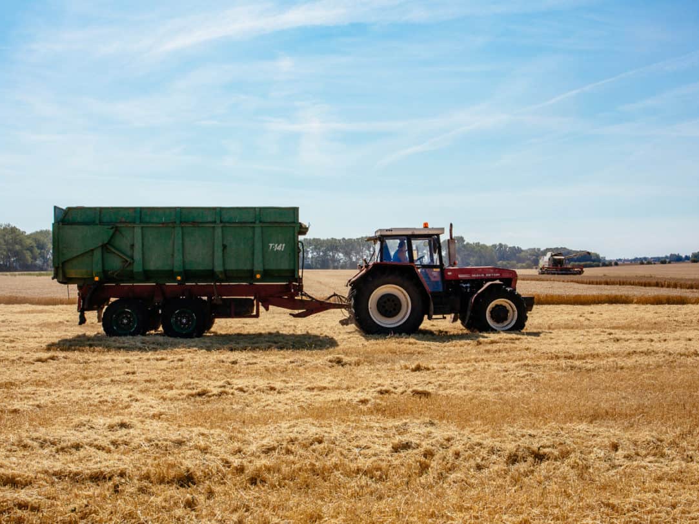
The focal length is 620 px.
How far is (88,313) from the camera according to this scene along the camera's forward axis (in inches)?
767

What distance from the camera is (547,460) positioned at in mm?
5385

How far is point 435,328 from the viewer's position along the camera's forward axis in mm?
15654

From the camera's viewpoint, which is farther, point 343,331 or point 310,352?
point 343,331

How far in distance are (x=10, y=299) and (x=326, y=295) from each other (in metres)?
13.7

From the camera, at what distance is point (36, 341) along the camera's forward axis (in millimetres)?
13051

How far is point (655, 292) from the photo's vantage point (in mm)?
29725

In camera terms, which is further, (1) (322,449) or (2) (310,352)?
(2) (310,352)

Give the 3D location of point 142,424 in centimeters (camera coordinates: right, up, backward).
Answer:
(-213, -167, -643)

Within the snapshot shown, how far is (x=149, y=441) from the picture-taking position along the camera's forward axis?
19.3 ft

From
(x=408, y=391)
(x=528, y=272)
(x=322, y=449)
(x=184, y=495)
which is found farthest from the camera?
(x=528, y=272)

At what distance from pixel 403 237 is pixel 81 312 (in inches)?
295

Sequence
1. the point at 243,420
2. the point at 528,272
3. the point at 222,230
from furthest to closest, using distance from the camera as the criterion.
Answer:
the point at 528,272, the point at 222,230, the point at 243,420

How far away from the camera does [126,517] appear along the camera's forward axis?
4316mm

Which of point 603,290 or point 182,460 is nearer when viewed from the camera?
point 182,460

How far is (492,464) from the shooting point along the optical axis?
17.4 ft

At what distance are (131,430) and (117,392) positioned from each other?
2.07 meters

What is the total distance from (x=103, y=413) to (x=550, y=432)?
4.79 meters

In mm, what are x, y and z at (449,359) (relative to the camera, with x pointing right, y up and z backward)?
(1741, -1690, -10823)

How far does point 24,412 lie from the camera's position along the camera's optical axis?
7.11 metres

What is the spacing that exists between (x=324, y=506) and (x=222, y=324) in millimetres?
13040

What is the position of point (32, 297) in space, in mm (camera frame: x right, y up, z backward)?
(-13553, -1535, -26843)

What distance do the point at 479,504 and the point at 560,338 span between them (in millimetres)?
9622
